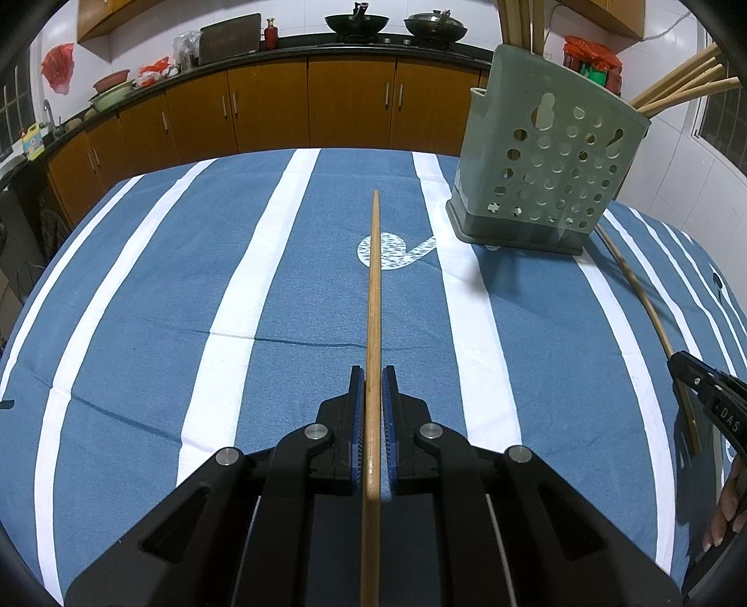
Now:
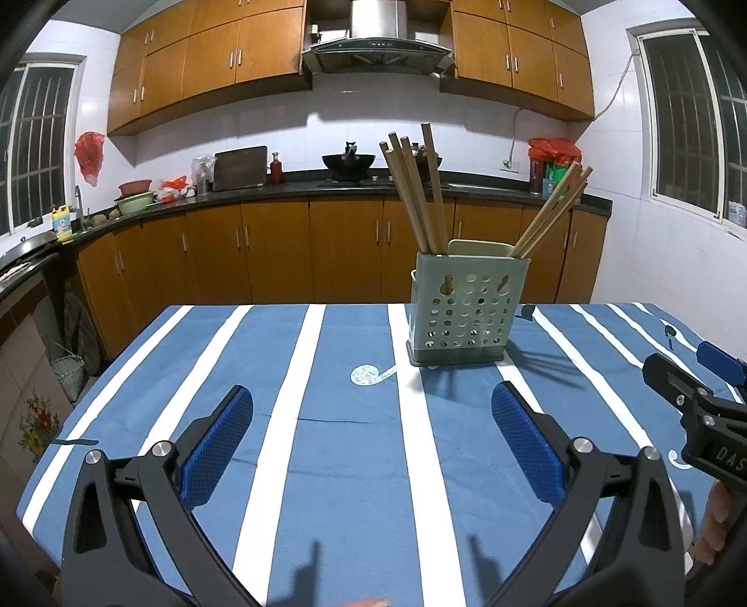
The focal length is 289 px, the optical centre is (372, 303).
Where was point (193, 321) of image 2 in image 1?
[137, 192]
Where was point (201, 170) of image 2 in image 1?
[185, 46]
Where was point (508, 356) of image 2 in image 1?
[587, 251]
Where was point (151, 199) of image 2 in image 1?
[129, 88]
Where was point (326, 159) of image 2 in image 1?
[330, 20]
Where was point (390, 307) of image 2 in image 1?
[416, 155]
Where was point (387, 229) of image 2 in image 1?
[398, 92]
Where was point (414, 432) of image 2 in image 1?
[478, 373]
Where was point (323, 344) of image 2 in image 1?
[312, 199]
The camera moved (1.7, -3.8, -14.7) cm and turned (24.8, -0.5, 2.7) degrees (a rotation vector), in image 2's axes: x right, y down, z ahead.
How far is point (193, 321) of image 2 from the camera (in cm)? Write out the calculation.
In image 1: (137, 192)
Lens distortion: too large to triangulate
Estimated depth ≈ 42.6 cm
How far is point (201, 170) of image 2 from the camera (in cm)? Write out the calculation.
In image 1: (185, 46)
Lens distortion: too large to triangulate
Estimated depth ≈ 164.3 cm
